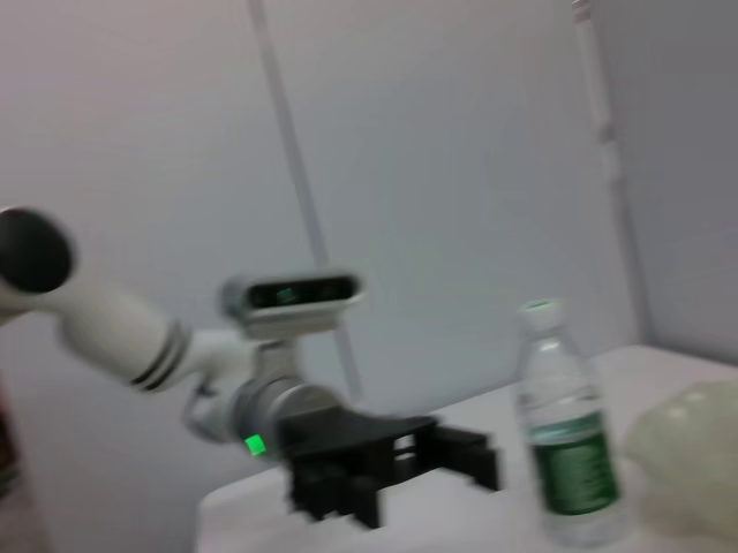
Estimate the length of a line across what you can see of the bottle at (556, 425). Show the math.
True span ≈ 5.6 cm
Edge pixels: (524, 432), (603, 416)
Apparent span = √((603 - 524)² + (432 - 416)²) = 81 px
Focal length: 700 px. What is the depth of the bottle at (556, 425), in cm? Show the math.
Depth = focal length · true span / apparent span = 700 · 5.6 / 81 = 48.4 cm
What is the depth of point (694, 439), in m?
0.56
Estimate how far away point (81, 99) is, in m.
0.81
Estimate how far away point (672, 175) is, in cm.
81.4
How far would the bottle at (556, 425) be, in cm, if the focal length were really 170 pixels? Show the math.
Depth = focal length · true span / apparent span = 170 · 5.6 / 81 = 11.8 cm
